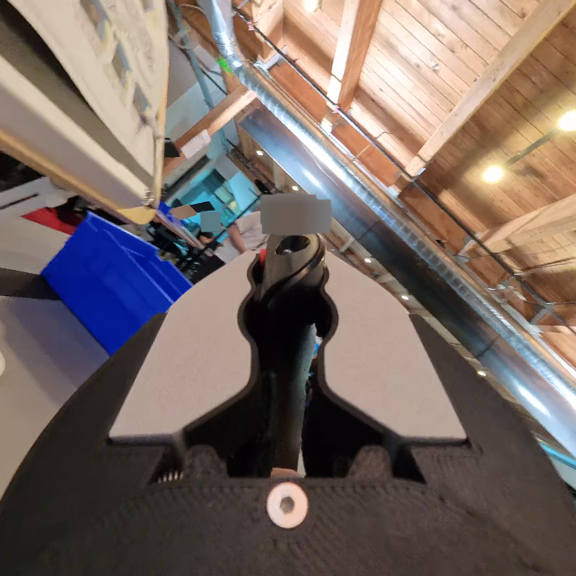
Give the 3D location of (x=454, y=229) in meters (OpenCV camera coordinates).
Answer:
(2.188, -0.773, 4.306)

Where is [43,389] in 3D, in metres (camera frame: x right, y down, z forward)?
(-0.208, 0.086, 0.280)

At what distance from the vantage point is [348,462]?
0.098 meters

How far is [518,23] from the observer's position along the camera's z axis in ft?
7.240

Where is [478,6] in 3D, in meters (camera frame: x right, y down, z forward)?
(1.366, -2.019, 2.305)

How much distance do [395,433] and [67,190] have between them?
26.4 cm

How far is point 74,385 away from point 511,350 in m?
5.280

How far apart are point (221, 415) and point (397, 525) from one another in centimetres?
3.6

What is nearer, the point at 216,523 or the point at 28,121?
the point at 216,523

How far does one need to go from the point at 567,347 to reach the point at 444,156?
2.932 m

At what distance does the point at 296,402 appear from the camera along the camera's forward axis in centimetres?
11.5

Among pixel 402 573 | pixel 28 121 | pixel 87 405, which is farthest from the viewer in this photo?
pixel 28 121

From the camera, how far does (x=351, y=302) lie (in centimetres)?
9.7

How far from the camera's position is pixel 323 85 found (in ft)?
14.148

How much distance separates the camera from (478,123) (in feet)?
9.926

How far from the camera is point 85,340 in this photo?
39.0cm

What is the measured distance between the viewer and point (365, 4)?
2678 mm

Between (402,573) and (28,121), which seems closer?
(402,573)

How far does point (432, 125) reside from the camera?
3493 mm

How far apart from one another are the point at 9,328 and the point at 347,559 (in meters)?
0.372

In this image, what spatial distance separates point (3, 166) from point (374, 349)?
8.850 feet

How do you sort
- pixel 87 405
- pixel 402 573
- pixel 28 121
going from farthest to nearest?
pixel 28 121, pixel 87 405, pixel 402 573
